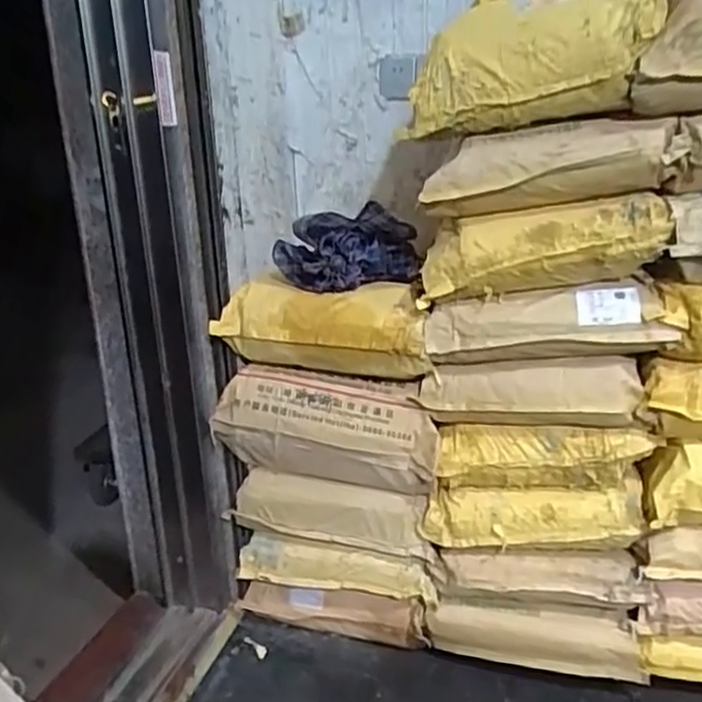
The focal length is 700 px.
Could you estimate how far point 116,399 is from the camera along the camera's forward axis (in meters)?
1.49

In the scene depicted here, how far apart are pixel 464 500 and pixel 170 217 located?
2.573 feet

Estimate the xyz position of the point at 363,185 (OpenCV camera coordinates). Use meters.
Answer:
(0.031, -0.410, 1.727)

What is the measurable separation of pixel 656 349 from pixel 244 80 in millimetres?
968

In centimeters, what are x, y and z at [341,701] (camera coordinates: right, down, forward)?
(-1.9, 67.9, 135.2)

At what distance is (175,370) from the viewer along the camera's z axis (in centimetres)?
142.6

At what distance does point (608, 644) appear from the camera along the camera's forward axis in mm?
1310

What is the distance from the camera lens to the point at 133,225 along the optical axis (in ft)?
4.38

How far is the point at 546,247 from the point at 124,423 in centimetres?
94.9

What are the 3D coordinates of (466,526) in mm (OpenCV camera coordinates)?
(224, 342, 1356)

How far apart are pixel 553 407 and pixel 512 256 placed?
0.945 ft

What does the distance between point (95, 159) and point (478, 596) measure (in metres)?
1.12

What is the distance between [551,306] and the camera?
1243 mm

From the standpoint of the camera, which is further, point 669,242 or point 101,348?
point 101,348

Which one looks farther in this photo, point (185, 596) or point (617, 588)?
point (185, 596)

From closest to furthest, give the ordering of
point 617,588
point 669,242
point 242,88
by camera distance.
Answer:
point 669,242 < point 617,588 < point 242,88

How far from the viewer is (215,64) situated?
129.4 cm

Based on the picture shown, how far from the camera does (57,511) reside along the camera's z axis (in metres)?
2.18

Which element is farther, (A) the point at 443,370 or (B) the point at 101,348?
(B) the point at 101,348

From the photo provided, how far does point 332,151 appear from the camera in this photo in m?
1.70

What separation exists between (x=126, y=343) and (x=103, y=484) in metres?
0.89

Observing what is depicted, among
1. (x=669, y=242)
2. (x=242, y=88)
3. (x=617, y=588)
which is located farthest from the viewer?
(x=242, y=88)

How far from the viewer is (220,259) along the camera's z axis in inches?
53.59
